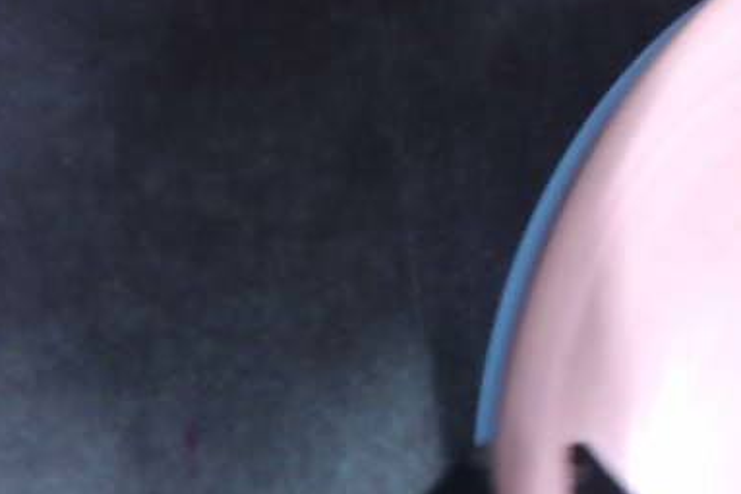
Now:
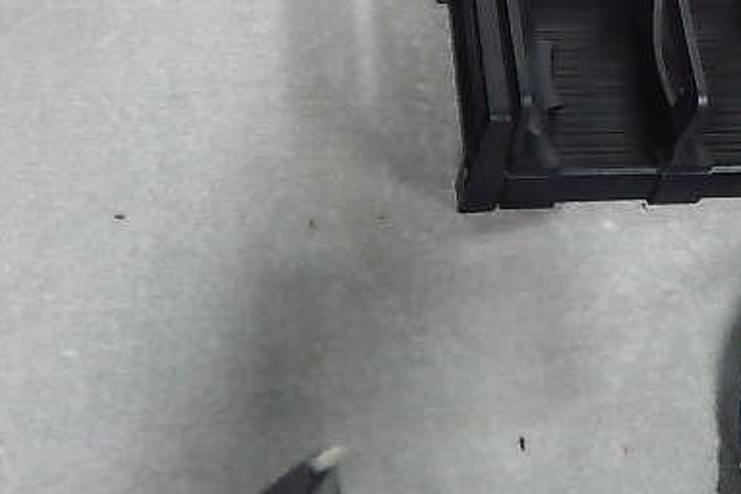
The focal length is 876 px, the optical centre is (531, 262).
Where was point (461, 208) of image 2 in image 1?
out of view
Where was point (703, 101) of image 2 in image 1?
out of view
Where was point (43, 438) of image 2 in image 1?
out of view
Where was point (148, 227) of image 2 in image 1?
out of view
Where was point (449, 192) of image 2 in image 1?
out of view
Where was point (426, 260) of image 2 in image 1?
out of view
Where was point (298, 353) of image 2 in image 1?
out of view
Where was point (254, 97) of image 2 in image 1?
out of view
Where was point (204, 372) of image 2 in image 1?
out of view
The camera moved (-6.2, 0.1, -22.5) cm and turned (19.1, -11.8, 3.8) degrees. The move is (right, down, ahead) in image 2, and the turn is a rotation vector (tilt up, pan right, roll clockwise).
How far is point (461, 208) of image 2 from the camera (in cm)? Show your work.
In image 1: out of view, so can't triangulate
Depth by eye ≈ 37.4 cm
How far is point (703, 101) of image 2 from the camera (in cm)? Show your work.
In image 1: out of view, so can't triangulate
Depth by eye ≈ 34.4 cm
